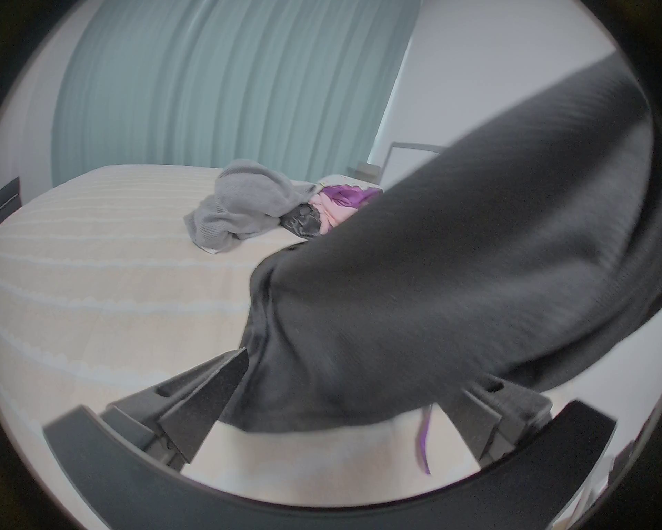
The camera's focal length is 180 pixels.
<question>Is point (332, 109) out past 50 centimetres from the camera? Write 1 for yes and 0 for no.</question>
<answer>1</answer>
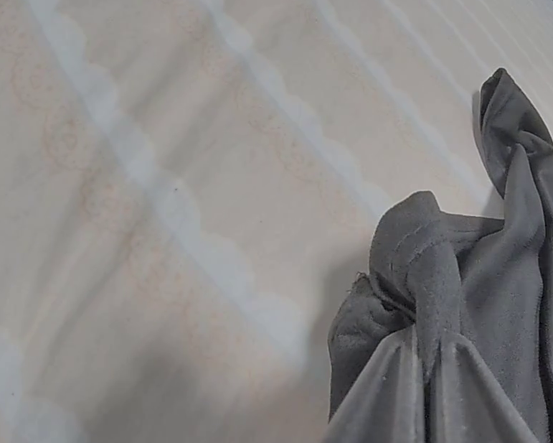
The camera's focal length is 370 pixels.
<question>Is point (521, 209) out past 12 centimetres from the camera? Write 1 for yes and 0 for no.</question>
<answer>1</answer>
